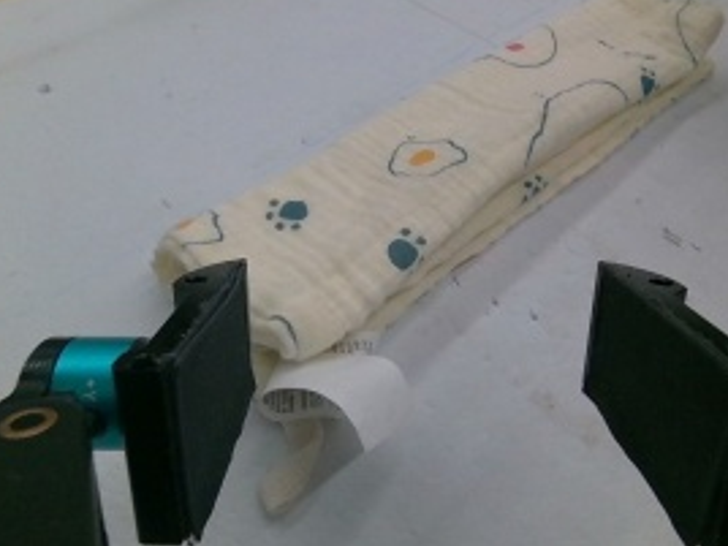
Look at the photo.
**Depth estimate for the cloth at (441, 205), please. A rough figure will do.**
20 centimetres.

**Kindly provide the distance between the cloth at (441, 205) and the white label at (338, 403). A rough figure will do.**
8 centimetres.

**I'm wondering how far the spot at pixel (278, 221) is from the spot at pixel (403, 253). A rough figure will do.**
4 centimetres.

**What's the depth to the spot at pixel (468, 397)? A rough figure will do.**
19 centimetres.

